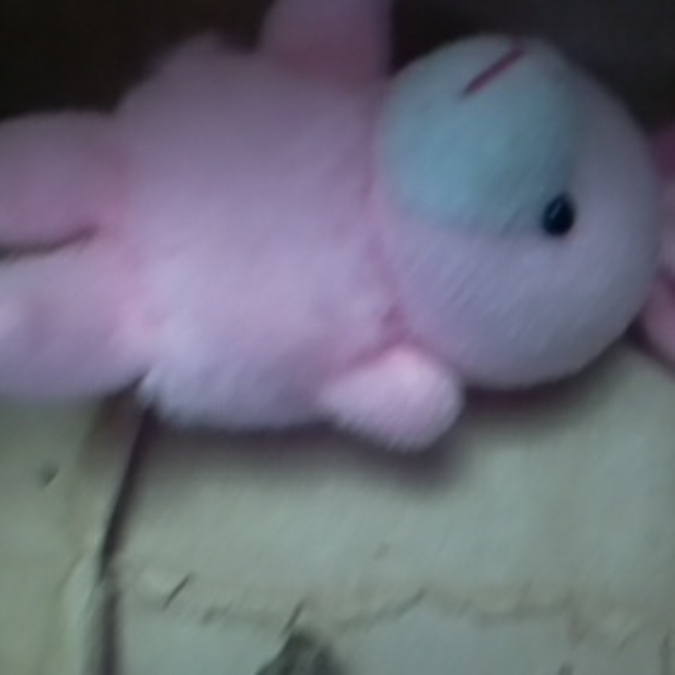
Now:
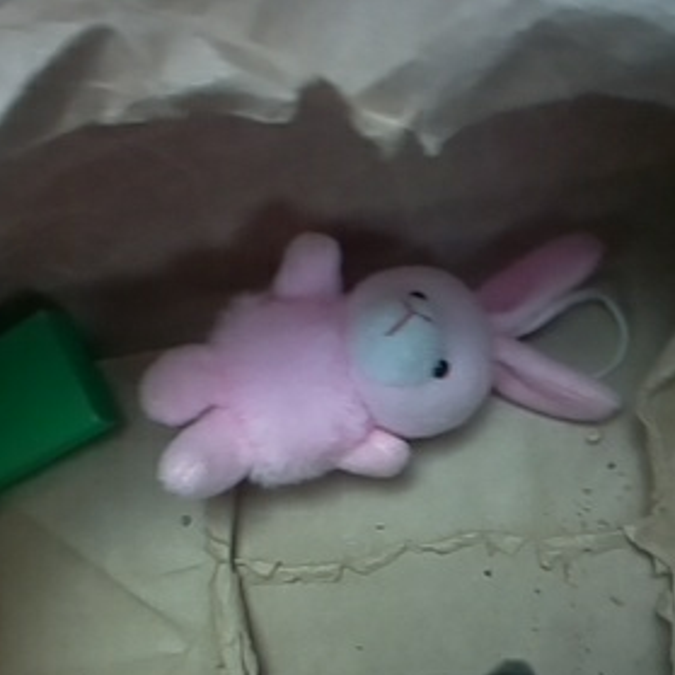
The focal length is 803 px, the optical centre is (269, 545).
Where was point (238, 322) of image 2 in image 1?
[173, 72]
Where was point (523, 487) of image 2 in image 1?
[662, 526]
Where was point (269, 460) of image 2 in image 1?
[177, 353]
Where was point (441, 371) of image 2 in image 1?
[557, 222]
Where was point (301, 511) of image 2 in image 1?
[248, 495]
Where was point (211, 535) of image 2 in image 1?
[78, 505]
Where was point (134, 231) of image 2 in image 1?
out of view
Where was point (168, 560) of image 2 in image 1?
out of view
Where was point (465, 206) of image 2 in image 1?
out of view
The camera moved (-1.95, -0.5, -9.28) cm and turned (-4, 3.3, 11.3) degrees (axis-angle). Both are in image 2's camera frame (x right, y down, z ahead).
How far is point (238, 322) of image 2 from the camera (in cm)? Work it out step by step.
Same point in image 1: (173, 72)
Lens distortion: too large to triangulate
Estimated depth ≈ 17.4 cm
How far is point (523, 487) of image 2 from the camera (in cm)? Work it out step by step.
Same point in image 1: (662, 526)
Lens distortion: small
Corrected for the turn = (662, 526) rotated by (4, -3.3, -11.3) degrees = (593, 400)
Shift in y = 400 - 487 = -87 px
Pixels from centre = 400 - 545 = -145 px
Depth = (focal length * move down - pixels from centre * move ahead) / shift = (803 * (-0.5) - (-145) * (-9.28)) / (-87) = (-401.5 - 1345.6) / (-87) = -1747.1 / (-87) = 20.1 cm
